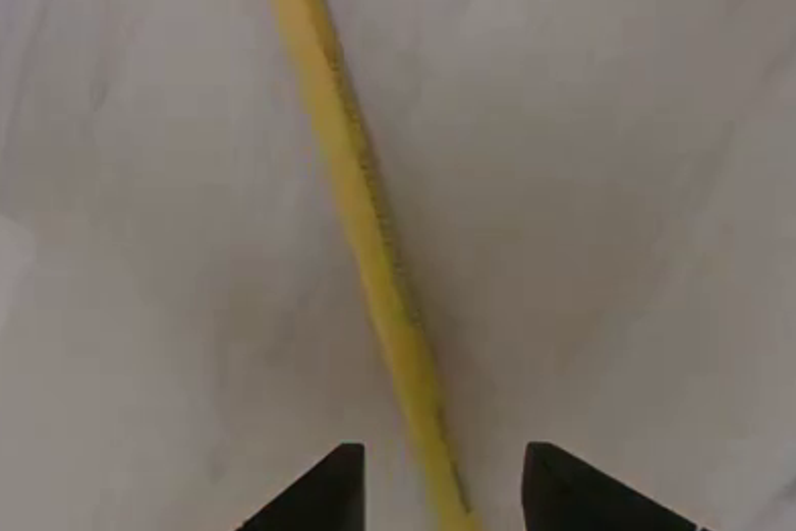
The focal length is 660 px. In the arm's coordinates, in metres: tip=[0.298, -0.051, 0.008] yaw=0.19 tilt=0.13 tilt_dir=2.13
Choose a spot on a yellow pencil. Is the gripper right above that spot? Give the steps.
Yellow pencil: at (422, 414)
Spot straight below the gripper: (424, 440)
Gap right in the image: about -0.001 m
Gap up in the image: about 0.005 m
Image right, in the arm's axes = (cos(yaw), sin(yaw)) = (cos(0.19), sin(0.19)) = (0.982, 0.189)
Image up, in the arm's axes = (-sin(yaw), cos(yaw)) = (-0.189, 0.982)
Move = gap right * image right + gap up * image up = -0.001 * (0.982, 0.189) + 0.005 * (-0.189, 0.982) = (-0.002, 0.005) m
Goal = tip + move = (0.298, -0.051) + (-0.002, 0.005) = (0.296, -0.046) m
Distance to move = sqrt((-0.002)^2 + 0.005^2) = 0.005 m
Lined up (within 0.02 m)? 0.005 < 0.02, so yes
